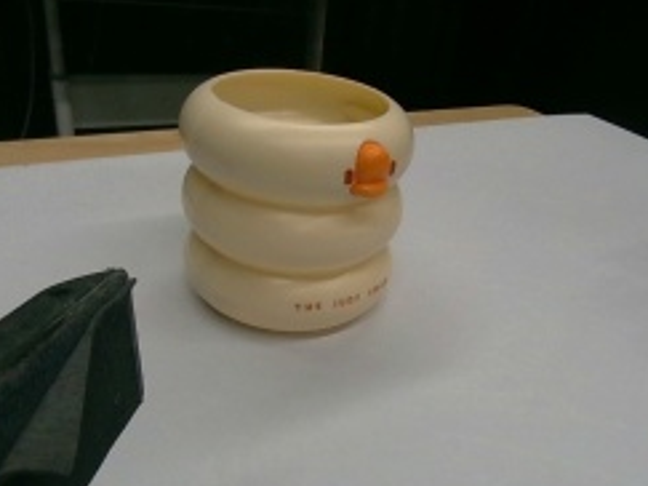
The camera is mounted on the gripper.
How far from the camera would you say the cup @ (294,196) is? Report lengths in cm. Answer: 22.8
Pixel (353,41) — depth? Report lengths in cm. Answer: 190.3
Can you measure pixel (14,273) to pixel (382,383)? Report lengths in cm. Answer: 18.5
